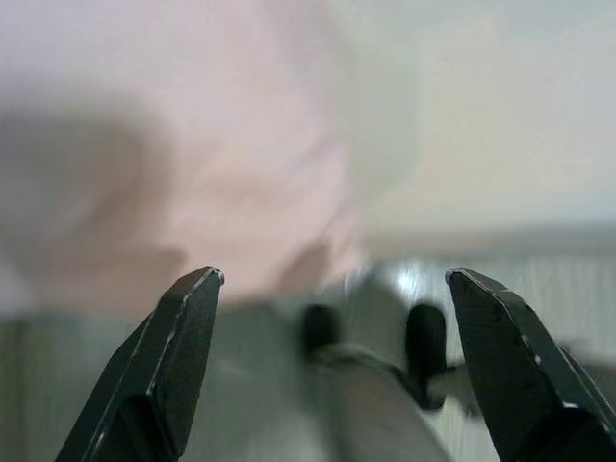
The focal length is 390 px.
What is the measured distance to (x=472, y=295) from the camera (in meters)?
0.100

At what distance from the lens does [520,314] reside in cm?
8.2

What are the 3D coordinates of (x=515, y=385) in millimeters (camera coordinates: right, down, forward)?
(41, 31, 78)

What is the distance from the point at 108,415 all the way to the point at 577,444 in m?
0.079

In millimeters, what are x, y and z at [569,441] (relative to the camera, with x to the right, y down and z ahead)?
(45, 37, 68)

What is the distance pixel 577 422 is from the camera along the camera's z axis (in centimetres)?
6.5

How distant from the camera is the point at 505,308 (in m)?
0.083

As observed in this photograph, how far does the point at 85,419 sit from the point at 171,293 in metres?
0.032

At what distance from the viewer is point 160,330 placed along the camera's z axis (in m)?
0.079

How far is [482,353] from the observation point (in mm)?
92

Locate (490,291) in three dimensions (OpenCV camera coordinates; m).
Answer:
(0.042, 0.014, 0.091)

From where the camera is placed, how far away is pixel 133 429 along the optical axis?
67 mm

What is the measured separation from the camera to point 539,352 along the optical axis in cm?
7.3

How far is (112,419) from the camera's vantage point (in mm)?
62
